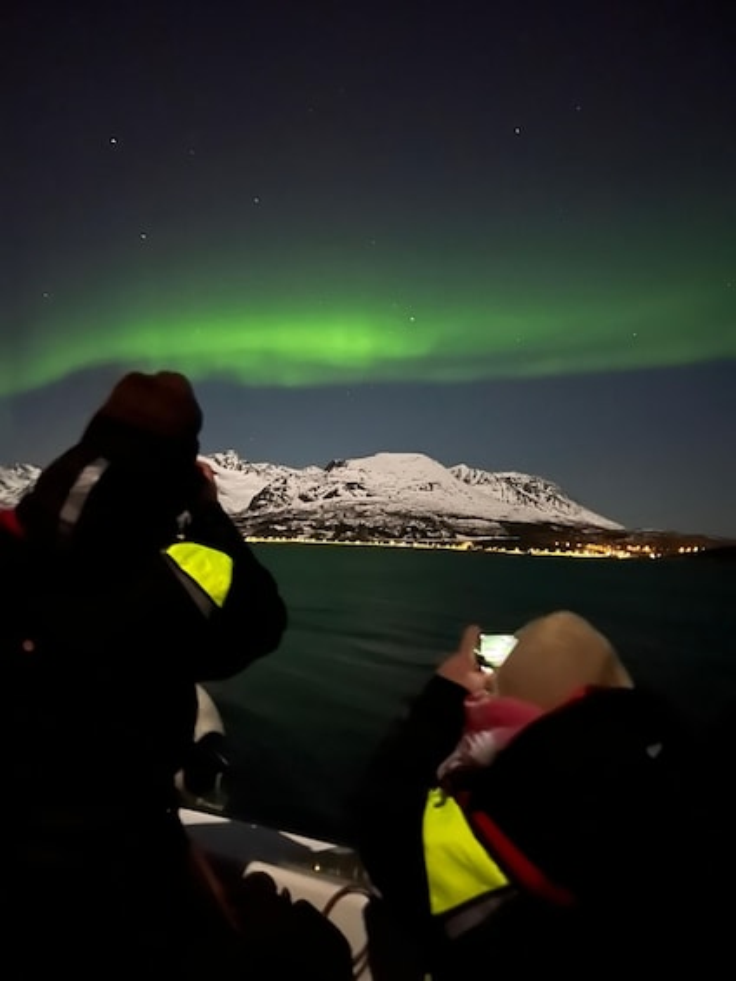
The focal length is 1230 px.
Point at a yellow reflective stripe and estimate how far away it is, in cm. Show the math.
Location: (455, 856)
Endpoints: (434, 789), (467, 901)
Span in pixels = sqrt((467 - 434)**2 + (901 - 789)**2) = 117 px
Real span ~ 19.4 cm
Depth = focal length * real span / span in pixels = 1230 * 19.4 / 117 = 203.9 cm
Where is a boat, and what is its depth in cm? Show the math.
Location: (282, 853)
Endpoints: (177, 776), (372, 974)
Span in pixels = sqrt((372 - 177)**2 + (974 - 776)**2) = 278 px
Real span ~ 74.4 cm
Depth = focal length * real span / span in pixels = 1230 * 74.4 / 278 = 329.2 cm
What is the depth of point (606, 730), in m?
1.896
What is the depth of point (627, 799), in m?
1.867
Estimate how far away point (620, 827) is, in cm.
187.2
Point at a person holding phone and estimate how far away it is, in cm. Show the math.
Location: (523, 809)
Endpoints: (453, 976), (599, 636)
Span in pixels = sqrt((599 - 453)**2 + (976 - 636)**2) = 370 px
Real span ~ 59.5 cm
Depth = focal length * real span / span in pixels = 1230 * 59.5 / 370 = 197.8 cm
